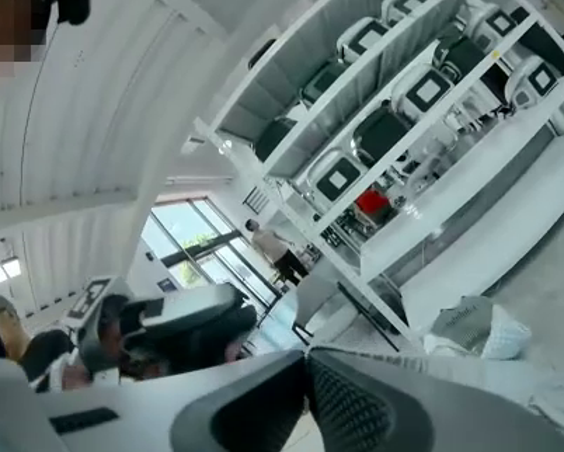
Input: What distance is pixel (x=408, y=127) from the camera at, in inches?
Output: 40.5 inches
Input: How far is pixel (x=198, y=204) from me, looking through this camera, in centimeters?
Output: 809.9 centimeters
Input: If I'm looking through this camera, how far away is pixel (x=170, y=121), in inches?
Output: 77.5 inches
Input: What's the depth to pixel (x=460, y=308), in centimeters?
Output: 75.9 centimeters
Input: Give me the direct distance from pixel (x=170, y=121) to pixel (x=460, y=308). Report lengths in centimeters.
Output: 273.5 centimeters
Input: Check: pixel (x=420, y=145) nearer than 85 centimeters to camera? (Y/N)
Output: N
